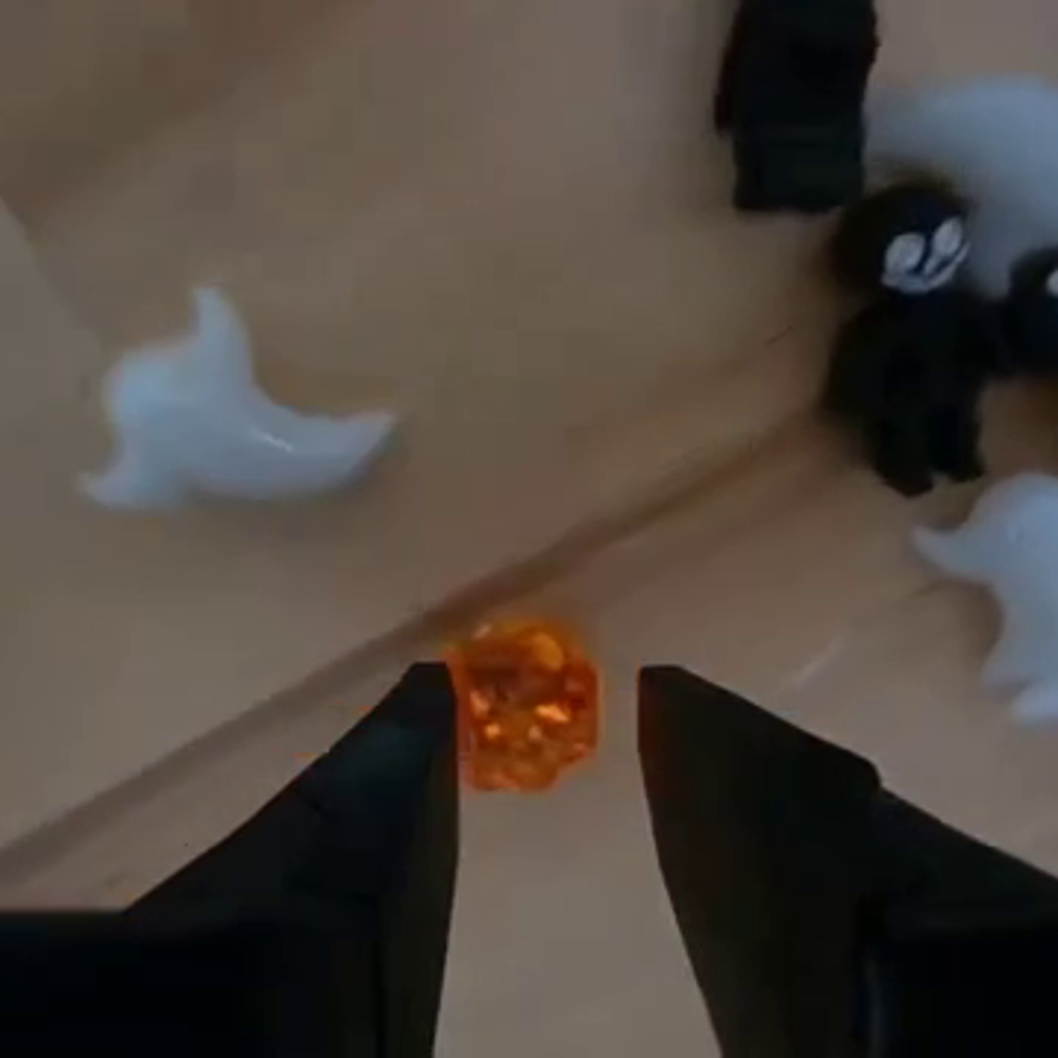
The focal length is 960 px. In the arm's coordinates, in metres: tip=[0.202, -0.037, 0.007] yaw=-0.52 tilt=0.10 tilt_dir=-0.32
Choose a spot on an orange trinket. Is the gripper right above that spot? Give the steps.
Orange trinket: pixel (527, 700)
Spot straight below the gripper: (548, 658)
Offset right in the picture: about -0.003 m
Offset up in the picture: about -0.005 m
Picture right, in the arm's axes = (cos(yaw), sin(yaw)) = (cos(-0.52), sin(-0.52)) = (0.868, -0.497)
Picture up, in the arm's axes = (-sin(yaw), cos(yaw)) = (0.497, 0.868)
Move = offset right * picture right + offset up * picture up = -0.003 * (0.868, -0.497) + (-0.005) * (0.497, 0.868) = (-0.005, -0.003) m
Target = tip + move = (0.202, -0.037) + (-0.005, -0.003) = (0.197, -0.040) m
Distance to move = sqrt((-0.005)^2 + (-0.003)^2) = 0.006 m
Lined up (within 0.02 m)? 0.006 < 0.02, so yes
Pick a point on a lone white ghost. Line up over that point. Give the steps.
Lone white ghost: pixel (227, 430)
Spot straight below the gripper: (548, 658)
Offset right in the picture: about -0.037 m
Offset up in the picture: about 0.029 m
Picture right, in the arm's axes = (cos(yaw), sin(yaw)) = (cos(-0.52), sin(-0.52)) = (0.868, -0.497)
Picture up, in the arm's axes = (-sin(yaw), cos(yaw)) = (0.497, 0.868)
Move = offset right * picture right + offset up * picture up = -0.037 * (0.868, -0.497) + 0.029 * (0.497, 0.868) = (-0.018, 0.044) m
Target = tip + move = (0.202, -0.037) + (-0.018, 0.044) = (0.184, 0.007) m
Distance to move = sqrt((-0.018)^2 + 0.044^2) = 0.048 m
Lined up before the move (within 0.02 m)? 0.048 >= 0.02, so no
